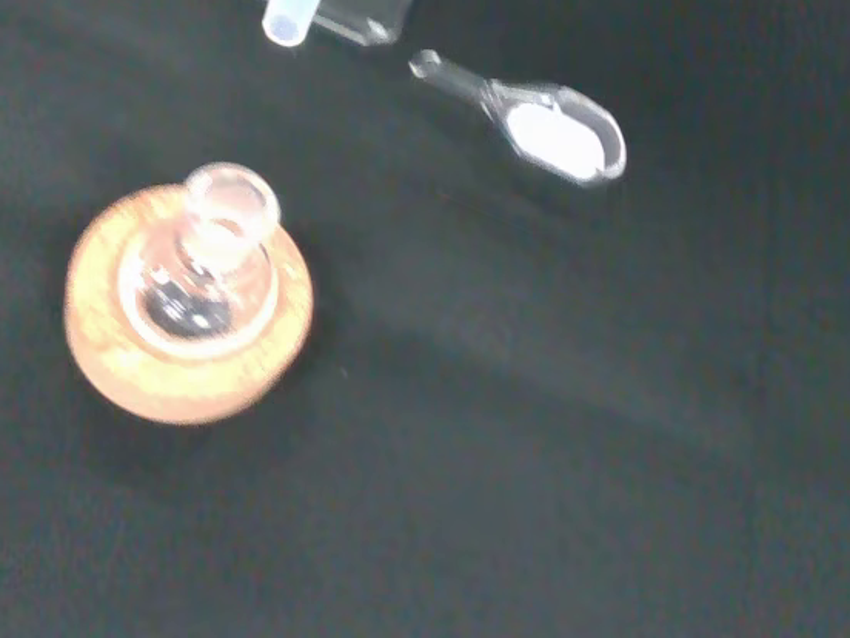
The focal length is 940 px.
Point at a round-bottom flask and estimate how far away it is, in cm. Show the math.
Pixel: (196, 275)
Edge pixels: (122, 260), (271, 263)
Size in pixels = √((271 − 122)² + (263 − 260)²) = 149 px
Physical size ≈ 4.8 cm
Distance from the camera = focal length × physical size ÷ size in pixels = 940 × 4.8 ÷ 149 = 30.3 cm
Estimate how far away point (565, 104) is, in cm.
43.7
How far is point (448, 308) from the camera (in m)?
0.386
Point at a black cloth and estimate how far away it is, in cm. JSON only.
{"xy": [624, 410], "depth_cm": 39.9}
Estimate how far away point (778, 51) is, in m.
0.529
